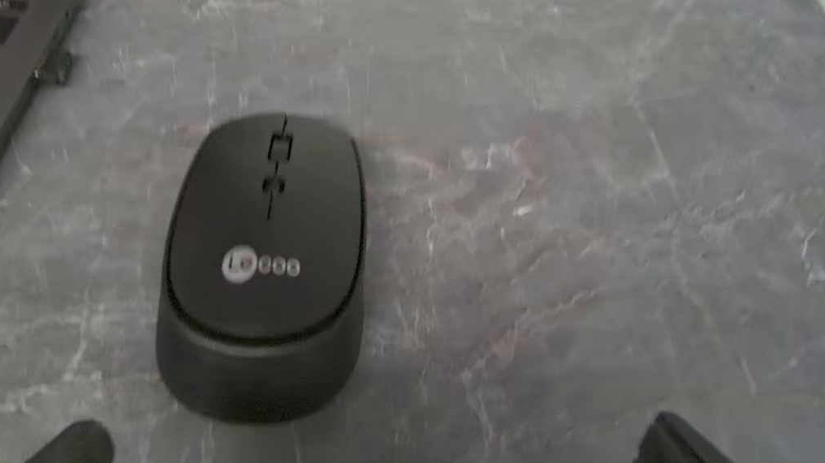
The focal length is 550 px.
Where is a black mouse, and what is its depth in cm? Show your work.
Position in the image: (263, 255)
Edges: (253, 421), (273, 113)
Apparent size = √((273 - 253)² + (421 - 113)²) = 309 px
Real size ≈ 9.3 cm
Distance from the camera = focal length · real size / apparent size = 550 · 9.3 / 309 = 16.6 cm
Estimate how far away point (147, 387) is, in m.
0.16
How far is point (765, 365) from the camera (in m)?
0.18
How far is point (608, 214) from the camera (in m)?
0.21
